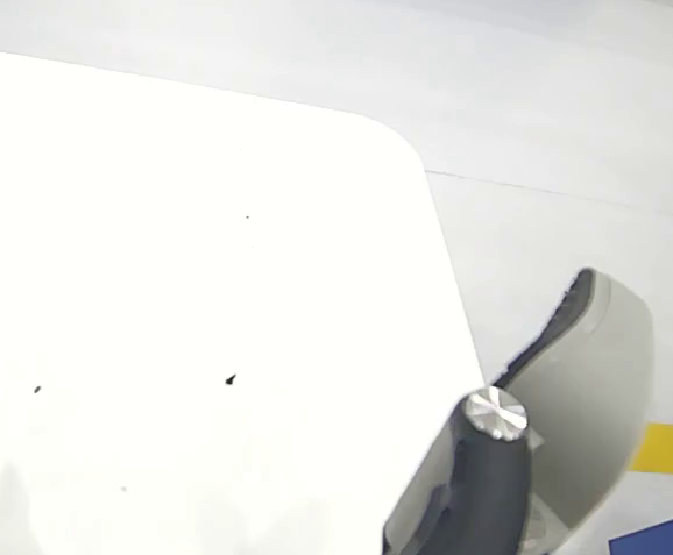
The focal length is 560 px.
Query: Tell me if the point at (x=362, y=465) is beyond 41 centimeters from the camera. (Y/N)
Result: N
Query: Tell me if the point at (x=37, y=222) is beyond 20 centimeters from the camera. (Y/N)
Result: Y
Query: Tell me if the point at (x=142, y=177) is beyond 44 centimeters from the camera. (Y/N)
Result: N
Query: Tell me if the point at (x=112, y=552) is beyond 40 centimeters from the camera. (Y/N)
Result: N
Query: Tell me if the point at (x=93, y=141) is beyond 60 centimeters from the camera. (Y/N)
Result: N
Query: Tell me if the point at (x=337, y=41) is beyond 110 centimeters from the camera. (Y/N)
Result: Y
